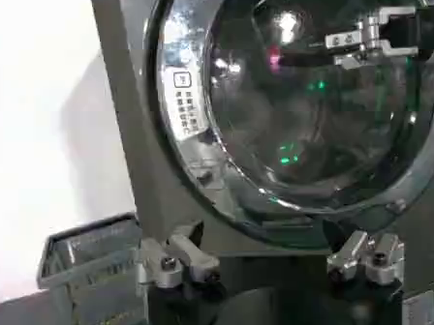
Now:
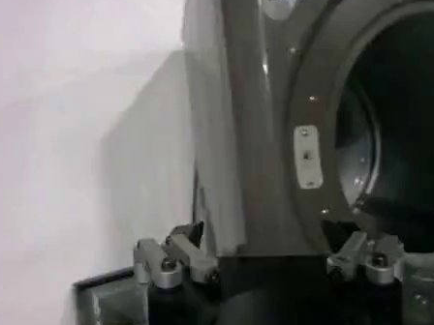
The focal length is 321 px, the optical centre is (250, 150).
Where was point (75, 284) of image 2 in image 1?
[50, 237]
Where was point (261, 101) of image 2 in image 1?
[127, 58]
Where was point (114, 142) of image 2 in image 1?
[72, 109]
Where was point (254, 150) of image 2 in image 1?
[127, 101]
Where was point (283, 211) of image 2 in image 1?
[156, 150]
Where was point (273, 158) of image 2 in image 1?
[143, 106]
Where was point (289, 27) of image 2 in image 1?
out of view
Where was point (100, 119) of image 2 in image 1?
[55, 88]
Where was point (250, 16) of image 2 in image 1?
out of view
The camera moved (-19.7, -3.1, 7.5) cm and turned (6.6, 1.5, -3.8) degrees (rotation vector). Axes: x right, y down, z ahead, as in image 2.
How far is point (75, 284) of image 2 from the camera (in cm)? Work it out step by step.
In image 1: (50, 237)
Lens distortion: small
Without the rotation = (50, 237) rotated by (-6.6, -1.5, 3.8) degrees = (23, 265)
Shift in x = 23 − 75 = -52 px
Pixels from centre = 23 − 250 = -227 px
Depth = (focal length × move right − pixels from centre × move ahead) / shift = (321 × (-19.7) − (-227) × 7.5) / (-52) = (-6323.7 − (-1702.5)) / (-52) = -4621.2 / (-52) = 88.9 cm
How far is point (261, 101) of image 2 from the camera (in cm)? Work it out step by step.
In image 1: (127, 58)
Lens distortion: small
Without the rotation = (127, 58) rotated by (-6.6, -1.5, 3.8) degrees = (126, 88)
Shift in x = 126 − 261 = -135 px
Pixels from centre = 126 − 250 = -124 px
Depth = (focal length × move right − pixels from centre × move ahead) / shift = (321 × (-19.7) − (-124) × 7.5) / (-135) = (-6323.7 − (-930)) / (-135) = -5393.7 / (-135) = 40.0 cm
